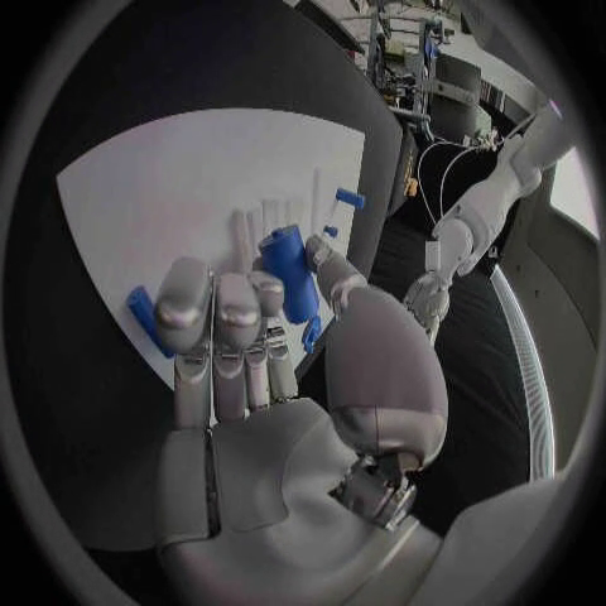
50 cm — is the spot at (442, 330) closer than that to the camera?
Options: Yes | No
No
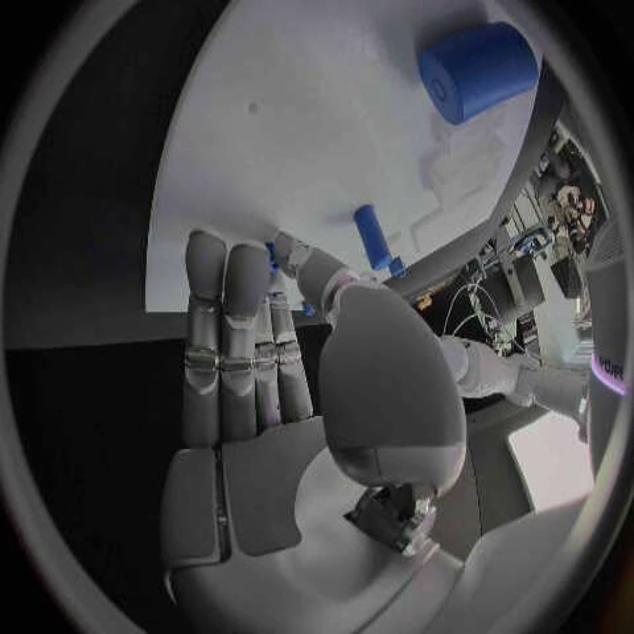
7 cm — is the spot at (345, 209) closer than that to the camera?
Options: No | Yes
No
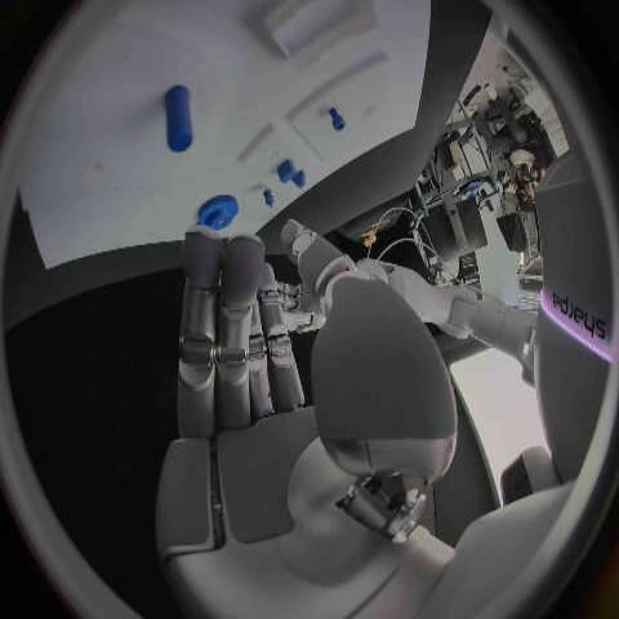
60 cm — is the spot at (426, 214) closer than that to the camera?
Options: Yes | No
No
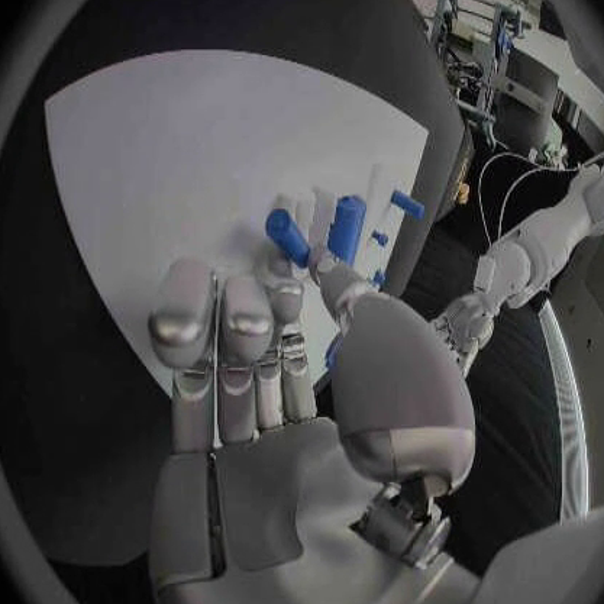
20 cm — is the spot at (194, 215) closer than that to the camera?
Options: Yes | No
Yes
